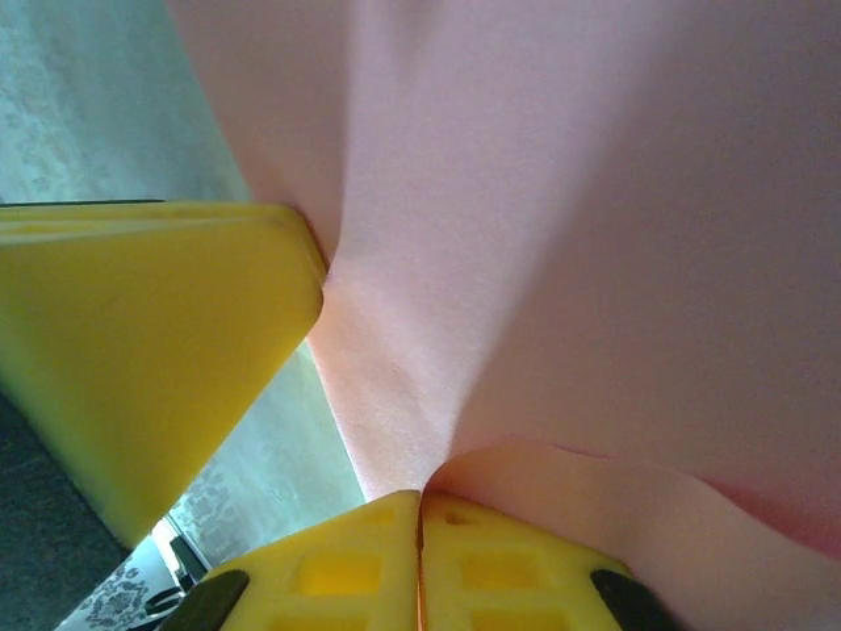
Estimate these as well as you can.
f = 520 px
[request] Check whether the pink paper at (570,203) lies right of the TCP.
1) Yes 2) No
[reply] 1
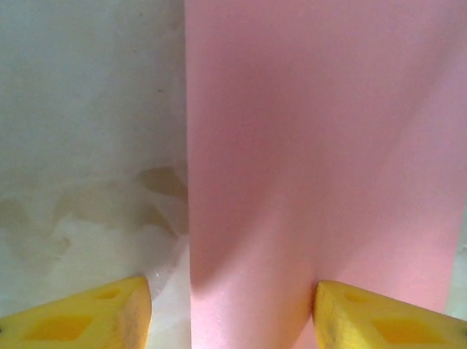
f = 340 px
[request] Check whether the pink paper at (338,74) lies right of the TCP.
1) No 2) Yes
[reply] 2
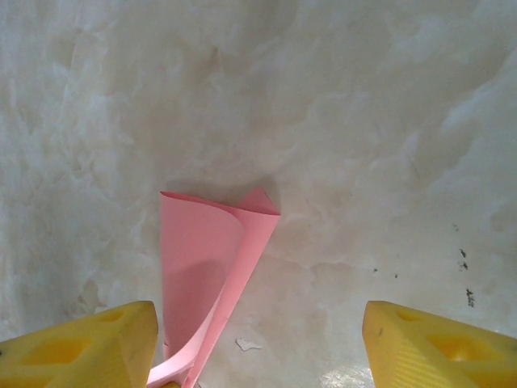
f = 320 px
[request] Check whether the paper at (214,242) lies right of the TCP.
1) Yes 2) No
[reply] 2
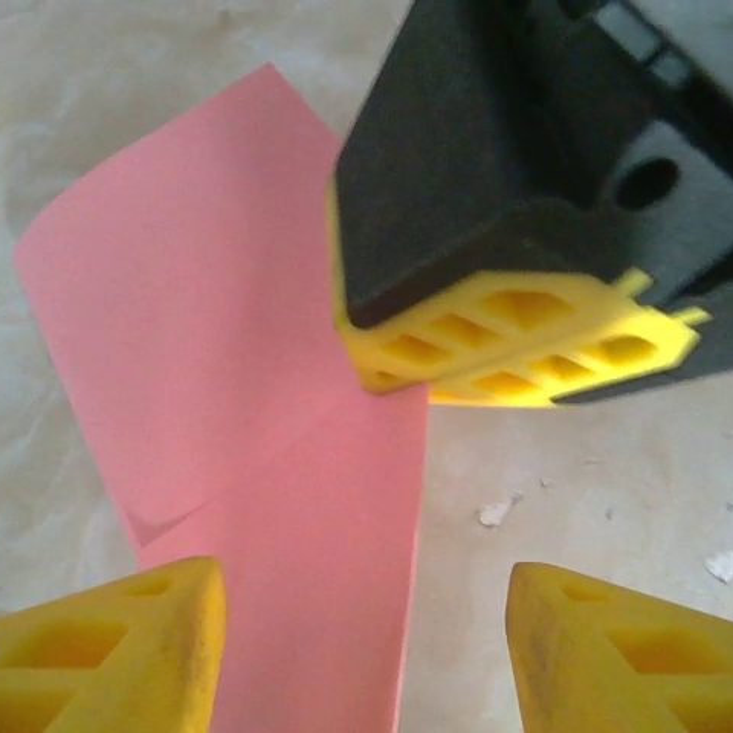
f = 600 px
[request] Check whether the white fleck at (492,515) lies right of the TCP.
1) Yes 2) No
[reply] 1
